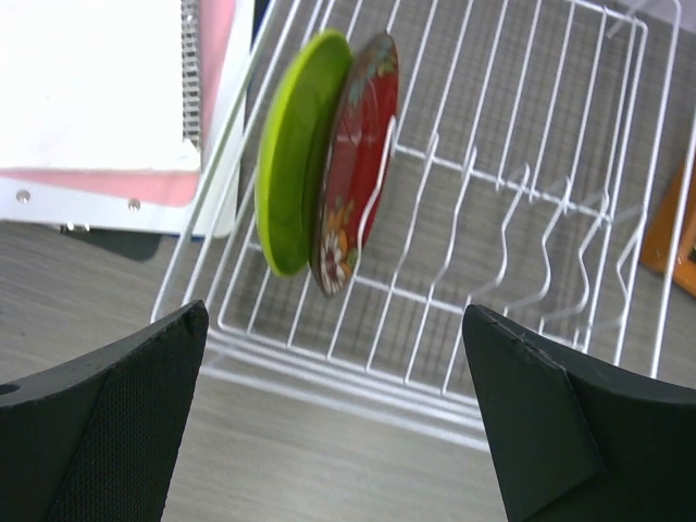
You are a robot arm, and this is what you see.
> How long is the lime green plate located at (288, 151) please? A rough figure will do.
13 centimetres
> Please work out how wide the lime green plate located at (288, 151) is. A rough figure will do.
3 centimetres
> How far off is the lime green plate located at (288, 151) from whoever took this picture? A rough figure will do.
21 centimetres
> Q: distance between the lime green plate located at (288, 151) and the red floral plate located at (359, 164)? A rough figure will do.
7 centimetres
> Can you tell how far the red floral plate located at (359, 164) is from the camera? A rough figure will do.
27 centimetres
